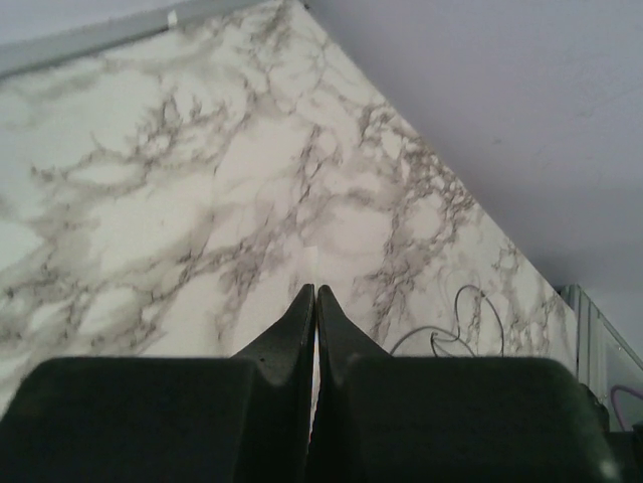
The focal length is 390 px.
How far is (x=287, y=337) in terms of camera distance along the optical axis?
0.093m

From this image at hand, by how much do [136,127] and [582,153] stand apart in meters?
0.627

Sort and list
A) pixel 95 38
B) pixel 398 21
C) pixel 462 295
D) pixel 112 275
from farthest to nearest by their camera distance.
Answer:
pixel 398 21 → pixel 462 295 → pixel 95 38 → pixel 112 275

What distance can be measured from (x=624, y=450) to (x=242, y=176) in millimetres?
557

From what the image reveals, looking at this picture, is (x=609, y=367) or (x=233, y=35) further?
(x=609, y=367)

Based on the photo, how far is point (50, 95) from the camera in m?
0.314

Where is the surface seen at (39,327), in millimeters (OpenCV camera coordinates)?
(-180, 54, 248)

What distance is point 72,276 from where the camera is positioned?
271mm

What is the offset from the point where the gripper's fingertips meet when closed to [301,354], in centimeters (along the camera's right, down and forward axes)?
(0.2, 0.6, -6.7)

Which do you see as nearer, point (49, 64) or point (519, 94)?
point (49, 64)

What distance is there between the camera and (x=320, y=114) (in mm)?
504

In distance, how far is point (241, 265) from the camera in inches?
13.79

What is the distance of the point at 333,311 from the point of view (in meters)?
0.114

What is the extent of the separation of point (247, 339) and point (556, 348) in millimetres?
508

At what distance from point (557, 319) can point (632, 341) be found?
264 mm

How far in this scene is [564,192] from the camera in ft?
2.144

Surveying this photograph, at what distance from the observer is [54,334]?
0.252m

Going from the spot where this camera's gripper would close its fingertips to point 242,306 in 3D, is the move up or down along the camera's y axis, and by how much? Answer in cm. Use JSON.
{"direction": "down", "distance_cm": 3.6}

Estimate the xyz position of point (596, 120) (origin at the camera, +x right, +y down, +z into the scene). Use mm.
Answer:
(403, -179, 571)

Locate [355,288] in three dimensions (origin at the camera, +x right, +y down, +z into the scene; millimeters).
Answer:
(36, 48, 416)

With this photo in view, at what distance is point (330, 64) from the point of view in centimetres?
56.4

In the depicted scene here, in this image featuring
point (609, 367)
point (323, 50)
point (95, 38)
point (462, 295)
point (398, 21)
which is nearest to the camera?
point (95, 38)

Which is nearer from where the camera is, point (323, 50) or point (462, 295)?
point (462, 295)

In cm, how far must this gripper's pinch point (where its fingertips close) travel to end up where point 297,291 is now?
22.5

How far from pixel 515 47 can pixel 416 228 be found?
0.310m

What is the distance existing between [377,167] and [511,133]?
0.270 m

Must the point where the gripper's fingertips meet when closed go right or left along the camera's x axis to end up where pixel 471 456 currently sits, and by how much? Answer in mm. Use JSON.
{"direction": "right", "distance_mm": 17}
